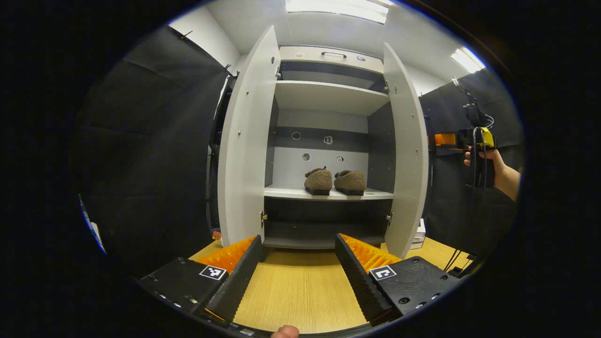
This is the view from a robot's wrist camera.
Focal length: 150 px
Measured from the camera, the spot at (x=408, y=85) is 32.9 cm away.
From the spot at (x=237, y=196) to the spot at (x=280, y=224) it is 43.9 cm.
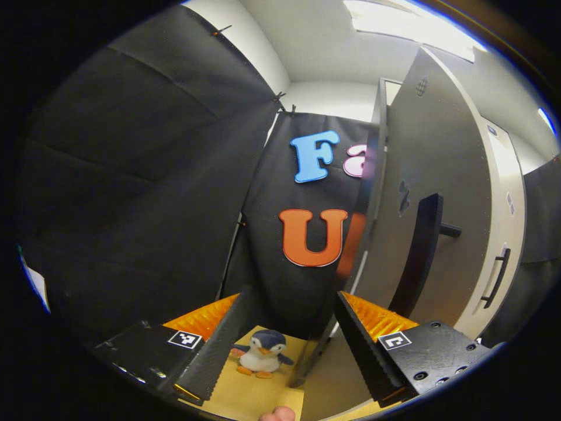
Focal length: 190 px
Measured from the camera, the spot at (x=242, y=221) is 98.0 cm away.
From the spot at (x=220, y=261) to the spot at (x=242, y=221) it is 26.3 cm.
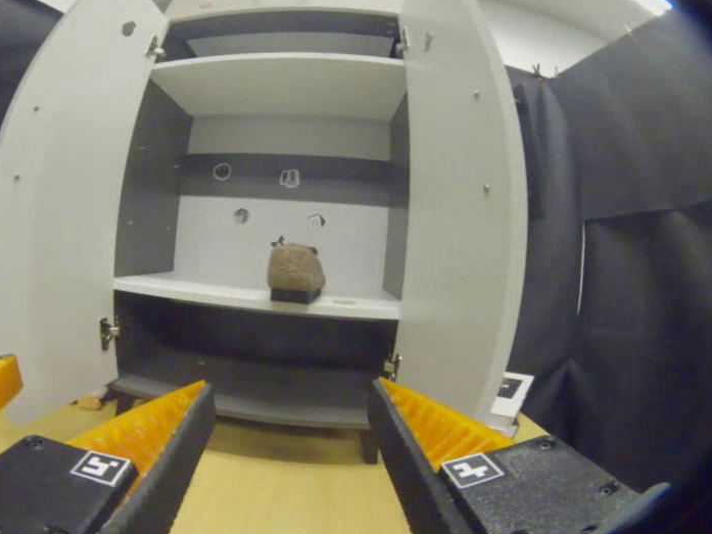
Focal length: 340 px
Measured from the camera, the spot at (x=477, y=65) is 21.4 cm away.
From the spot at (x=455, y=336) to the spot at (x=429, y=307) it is 7.6 cm.
